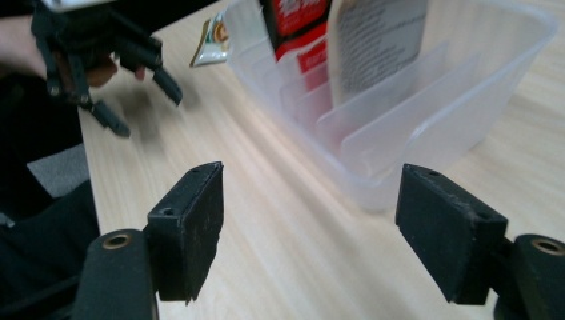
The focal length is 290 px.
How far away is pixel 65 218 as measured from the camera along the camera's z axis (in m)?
0.330

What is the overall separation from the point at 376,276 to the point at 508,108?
0.186m

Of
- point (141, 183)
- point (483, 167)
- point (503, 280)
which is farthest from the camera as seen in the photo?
point (141, 183)

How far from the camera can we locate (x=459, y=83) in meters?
0.208

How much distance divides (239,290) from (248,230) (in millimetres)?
45

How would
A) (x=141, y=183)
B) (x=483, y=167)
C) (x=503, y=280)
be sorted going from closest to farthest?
(x=503, y=280)
(x=483, y=167)
(x=141, y=183)

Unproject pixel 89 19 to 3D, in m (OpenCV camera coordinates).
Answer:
(-0.172, -0.126, 0.258)

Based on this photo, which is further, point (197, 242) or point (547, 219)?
point (547, 219)

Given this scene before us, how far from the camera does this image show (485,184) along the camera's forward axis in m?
0.207

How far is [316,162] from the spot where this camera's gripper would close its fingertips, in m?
0.127

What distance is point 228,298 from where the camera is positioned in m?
0.198

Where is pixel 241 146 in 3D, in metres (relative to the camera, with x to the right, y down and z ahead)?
(-0.040, -0.014, 0.286)

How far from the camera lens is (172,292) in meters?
0.070

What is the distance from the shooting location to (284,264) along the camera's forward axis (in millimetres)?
203

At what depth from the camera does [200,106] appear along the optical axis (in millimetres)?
345

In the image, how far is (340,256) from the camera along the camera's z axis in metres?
0.198

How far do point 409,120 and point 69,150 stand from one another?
1427 millimetres

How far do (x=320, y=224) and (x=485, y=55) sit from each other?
169mm

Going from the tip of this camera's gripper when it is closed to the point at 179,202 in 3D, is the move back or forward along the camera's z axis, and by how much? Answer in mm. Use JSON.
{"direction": "back", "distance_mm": 39}

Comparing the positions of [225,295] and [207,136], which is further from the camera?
[207,136]

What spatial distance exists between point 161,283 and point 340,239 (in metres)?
0.156

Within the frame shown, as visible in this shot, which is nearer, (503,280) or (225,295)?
(503,280)

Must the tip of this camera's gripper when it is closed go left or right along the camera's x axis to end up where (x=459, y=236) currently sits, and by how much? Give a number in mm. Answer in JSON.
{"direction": "right", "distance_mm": 34}

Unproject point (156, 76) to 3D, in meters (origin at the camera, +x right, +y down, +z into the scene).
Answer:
(-0.136, -0.090, 0.313)

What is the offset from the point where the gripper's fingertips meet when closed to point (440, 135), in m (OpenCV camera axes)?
(0.083, -0.021, 0.055)

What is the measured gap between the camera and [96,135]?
35.6 cm

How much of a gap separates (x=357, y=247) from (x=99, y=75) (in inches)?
12.58
